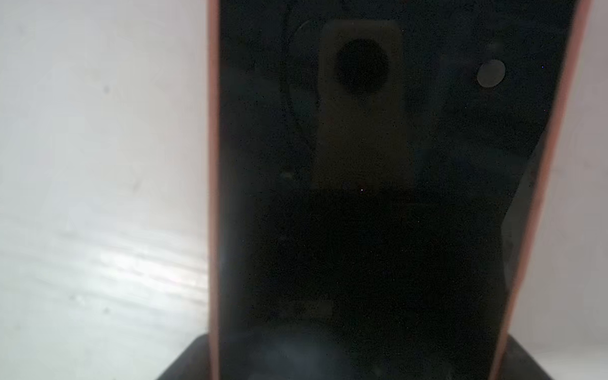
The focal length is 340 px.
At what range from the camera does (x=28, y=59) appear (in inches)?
3.29

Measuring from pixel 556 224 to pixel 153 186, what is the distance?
106 millimetres

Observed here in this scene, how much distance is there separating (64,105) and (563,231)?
0.129 metres

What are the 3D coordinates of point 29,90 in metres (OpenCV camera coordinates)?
(-0.063, -0.022, 0.086)

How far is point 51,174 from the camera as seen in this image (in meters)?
0.092

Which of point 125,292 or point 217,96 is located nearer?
point 217,96

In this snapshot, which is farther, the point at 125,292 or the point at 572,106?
the point at 125,292

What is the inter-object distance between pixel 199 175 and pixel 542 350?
10.8cm

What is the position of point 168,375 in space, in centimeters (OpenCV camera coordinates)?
(-2.9, 3.8, 8.3)

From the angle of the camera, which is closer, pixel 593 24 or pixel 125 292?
pixel 593 24

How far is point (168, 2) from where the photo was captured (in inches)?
3.01

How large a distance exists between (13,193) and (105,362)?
1.99 inches

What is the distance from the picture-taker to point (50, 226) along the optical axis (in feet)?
0.319

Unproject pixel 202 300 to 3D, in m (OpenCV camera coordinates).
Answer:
(-0.027, 0.028, 0.101)

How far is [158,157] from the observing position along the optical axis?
0.290ft

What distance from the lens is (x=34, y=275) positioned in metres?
0.103

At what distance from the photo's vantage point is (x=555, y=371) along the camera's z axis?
9.9 centimetres

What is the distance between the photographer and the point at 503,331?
85 millimetres

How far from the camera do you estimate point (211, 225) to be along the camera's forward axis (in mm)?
93

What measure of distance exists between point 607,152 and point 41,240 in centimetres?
14.8
